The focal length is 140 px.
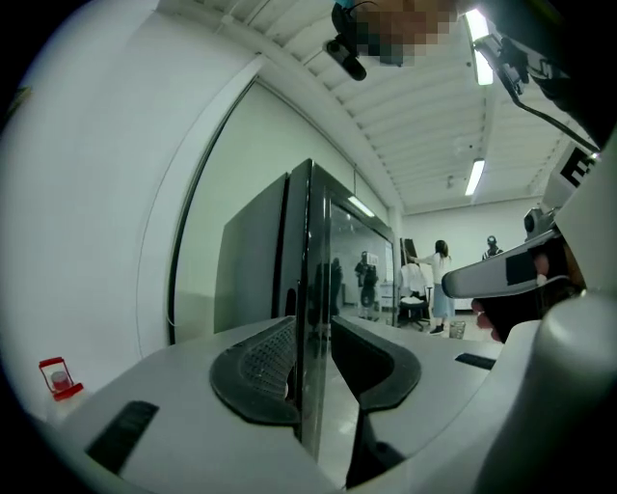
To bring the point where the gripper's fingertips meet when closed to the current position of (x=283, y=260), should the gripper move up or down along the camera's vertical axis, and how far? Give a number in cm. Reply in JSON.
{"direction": "up", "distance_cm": 3.9}

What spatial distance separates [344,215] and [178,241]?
30.10 inches

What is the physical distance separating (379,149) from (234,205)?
2.602m

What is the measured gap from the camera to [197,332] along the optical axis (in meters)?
0.563

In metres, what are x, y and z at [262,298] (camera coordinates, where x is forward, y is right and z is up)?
(0.168, -0.058, -0.064)

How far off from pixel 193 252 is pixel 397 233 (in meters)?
3.813

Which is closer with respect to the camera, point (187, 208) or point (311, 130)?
point (187, 208)

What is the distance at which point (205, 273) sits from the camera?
0.647 meters

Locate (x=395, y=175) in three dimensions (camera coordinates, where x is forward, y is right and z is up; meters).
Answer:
(2.707, 1.850, 1.552)

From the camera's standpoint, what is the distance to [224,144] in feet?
2.442

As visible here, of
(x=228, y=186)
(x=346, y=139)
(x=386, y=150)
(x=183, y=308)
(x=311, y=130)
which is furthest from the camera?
(x=386, y=150)

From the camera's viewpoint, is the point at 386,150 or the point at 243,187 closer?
the point at 243,187

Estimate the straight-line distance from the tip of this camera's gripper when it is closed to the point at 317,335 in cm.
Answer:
4.5

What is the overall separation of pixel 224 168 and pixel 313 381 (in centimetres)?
103.4

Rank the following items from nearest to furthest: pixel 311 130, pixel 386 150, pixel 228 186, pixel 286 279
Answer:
pixel 286 279, pixel 228 186, pixel 311 130, pixel 386 150

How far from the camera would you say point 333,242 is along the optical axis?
183 mm

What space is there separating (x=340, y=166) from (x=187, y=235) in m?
1.995

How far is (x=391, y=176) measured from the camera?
2.764 m

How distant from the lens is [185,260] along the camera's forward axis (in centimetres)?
57.9

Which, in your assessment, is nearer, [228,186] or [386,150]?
[228,186]

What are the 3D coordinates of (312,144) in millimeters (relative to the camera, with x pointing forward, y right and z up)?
(1462, 28, 1171)

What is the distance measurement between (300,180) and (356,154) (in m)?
2.467

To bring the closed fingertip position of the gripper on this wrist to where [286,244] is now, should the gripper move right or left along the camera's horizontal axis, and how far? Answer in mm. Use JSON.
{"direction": "left", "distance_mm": 34}

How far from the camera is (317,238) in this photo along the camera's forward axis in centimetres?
15.6

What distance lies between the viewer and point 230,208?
77.9cm

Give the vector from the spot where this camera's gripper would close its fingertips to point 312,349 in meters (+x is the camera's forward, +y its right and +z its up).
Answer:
(0.018, -0.006, -0.050)

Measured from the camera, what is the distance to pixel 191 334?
0.540m
